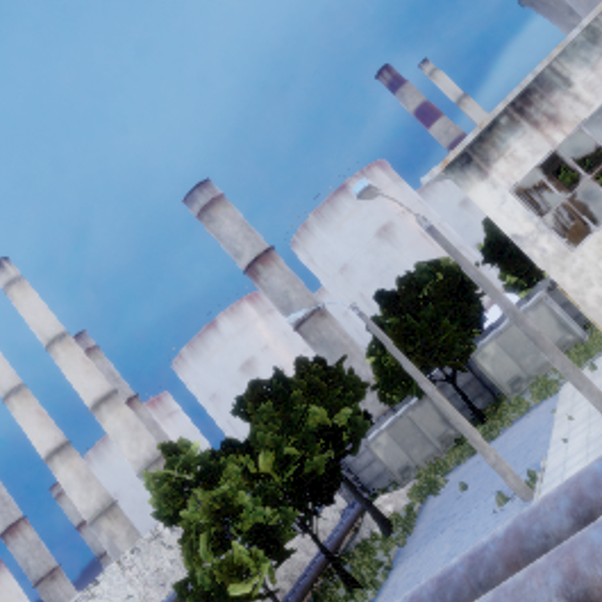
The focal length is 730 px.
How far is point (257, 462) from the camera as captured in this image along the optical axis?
31808mm

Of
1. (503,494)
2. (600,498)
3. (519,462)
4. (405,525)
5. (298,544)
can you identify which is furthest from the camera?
(298,544)

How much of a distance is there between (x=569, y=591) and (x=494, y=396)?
44754mm

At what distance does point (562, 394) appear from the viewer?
36.1 m

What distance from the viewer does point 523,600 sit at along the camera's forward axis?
15.6 feet

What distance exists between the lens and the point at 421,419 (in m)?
46.0

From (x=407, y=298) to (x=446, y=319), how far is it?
3.09 meters

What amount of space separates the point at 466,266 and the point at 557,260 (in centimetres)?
489

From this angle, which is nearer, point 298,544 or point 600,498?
point 600,498

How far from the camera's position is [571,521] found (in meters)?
5.53

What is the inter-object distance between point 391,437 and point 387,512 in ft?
18.0

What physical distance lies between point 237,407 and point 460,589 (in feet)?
112

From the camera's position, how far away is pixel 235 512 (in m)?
29.7

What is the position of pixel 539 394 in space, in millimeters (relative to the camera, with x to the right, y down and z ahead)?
(11522, 4315, 37452)

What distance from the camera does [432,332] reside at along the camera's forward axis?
139 ft

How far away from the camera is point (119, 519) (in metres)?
59.0

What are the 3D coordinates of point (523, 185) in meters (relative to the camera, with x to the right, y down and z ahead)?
(9.97, -5.44, 33.46)

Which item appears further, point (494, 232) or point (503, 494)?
point (494, 232)

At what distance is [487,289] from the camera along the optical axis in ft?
63.3

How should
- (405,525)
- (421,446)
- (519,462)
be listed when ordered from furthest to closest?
1. (421,446)
2. (405,525)
3. (519,462)

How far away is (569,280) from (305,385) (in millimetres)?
18514

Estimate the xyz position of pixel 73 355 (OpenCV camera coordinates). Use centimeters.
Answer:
(-1825, 408, 5735)

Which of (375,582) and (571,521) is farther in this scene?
(375,582)
